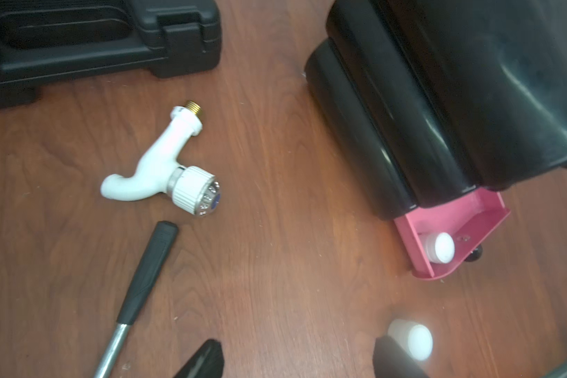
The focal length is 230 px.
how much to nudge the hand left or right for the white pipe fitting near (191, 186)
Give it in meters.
0.091 meters to the left
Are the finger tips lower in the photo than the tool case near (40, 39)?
Yes
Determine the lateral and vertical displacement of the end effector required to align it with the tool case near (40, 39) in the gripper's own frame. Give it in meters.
0.213 meters to the left / 0.119 meters up
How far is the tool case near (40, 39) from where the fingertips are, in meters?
Around 0.296 meters
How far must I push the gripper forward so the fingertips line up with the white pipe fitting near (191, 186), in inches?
Around 4.7 inches
